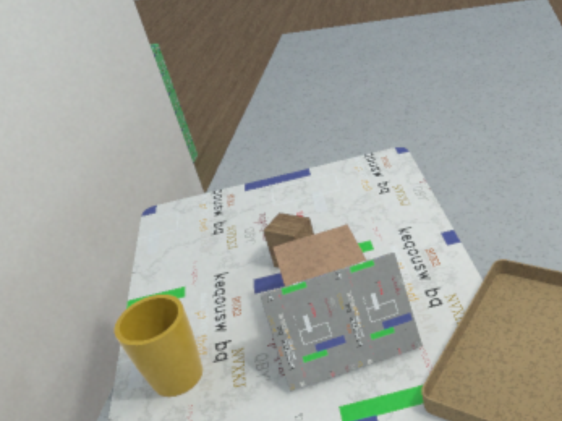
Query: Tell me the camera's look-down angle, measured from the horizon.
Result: 33 degrees
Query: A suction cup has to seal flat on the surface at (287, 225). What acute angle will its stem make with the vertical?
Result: 1 degree
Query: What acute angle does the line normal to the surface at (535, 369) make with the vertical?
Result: 0 degrees
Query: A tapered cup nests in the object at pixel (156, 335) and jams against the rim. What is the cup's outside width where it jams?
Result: 5.1 cm
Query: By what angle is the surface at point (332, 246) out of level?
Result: 0 degrees
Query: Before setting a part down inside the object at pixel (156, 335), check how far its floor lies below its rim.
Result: 7.0 cm
